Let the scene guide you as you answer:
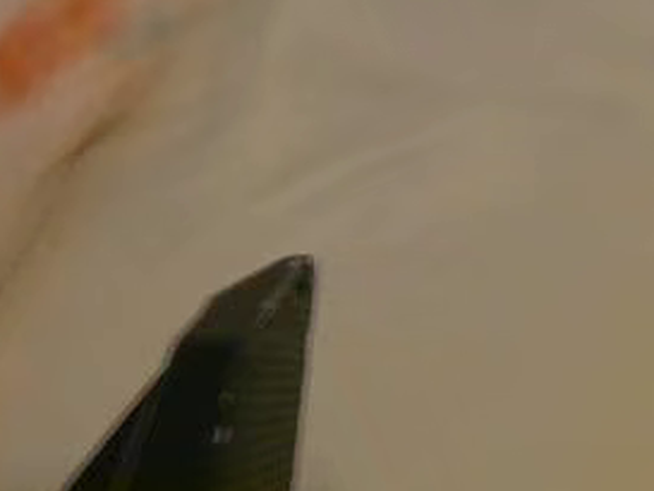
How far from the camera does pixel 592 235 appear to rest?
12.12 inches

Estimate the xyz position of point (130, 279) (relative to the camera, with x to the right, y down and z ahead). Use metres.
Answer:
(-0.056, 0.009, 0.300)

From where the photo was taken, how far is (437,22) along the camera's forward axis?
0.37 m

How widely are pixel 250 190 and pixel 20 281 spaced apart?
0.07 metres

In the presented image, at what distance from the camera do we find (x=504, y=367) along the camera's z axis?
0.28 meters

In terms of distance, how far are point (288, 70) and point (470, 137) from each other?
0.07 m

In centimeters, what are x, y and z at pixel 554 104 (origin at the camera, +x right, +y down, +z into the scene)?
(8.3, -5.2, 34.5)

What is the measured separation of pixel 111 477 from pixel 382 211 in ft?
0.80

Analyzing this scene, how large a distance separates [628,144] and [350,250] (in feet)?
0.35

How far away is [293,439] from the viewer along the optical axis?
0.10 meters

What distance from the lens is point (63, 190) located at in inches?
12.12

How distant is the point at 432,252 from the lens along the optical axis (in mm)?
308

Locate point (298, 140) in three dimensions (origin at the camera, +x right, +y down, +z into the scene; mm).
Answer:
(-9, -37, 339)

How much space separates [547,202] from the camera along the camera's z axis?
31.8cm

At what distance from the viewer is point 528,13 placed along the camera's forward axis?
1.233ft

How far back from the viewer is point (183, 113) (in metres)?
0.34
